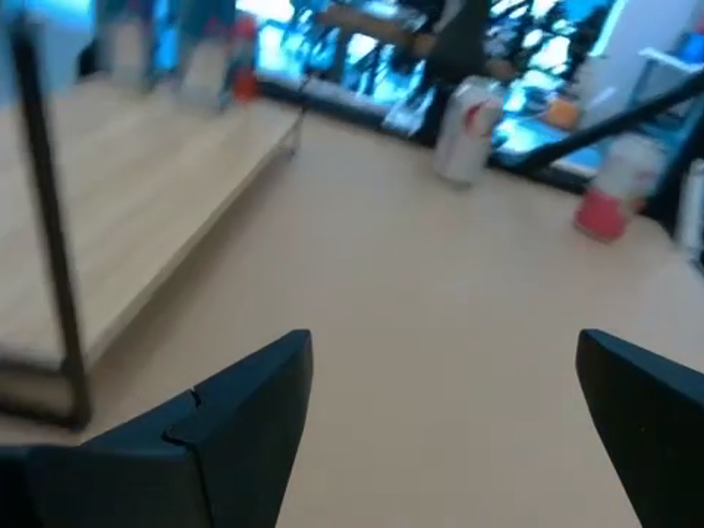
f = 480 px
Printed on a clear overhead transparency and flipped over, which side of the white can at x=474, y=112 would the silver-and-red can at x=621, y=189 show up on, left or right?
left

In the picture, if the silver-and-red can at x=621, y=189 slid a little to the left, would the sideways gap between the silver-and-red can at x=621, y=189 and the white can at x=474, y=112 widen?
no

